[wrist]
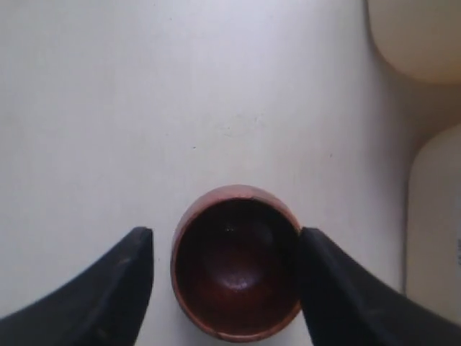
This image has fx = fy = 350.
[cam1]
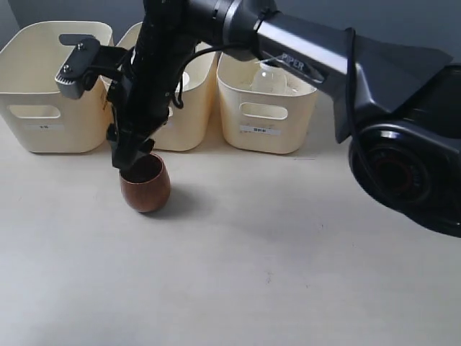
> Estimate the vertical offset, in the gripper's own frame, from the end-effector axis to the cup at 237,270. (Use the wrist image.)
7.5cm down
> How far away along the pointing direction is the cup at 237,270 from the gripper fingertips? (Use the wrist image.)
~8.7cm
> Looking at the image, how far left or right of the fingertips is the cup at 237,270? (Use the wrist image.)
0.7cm to the right
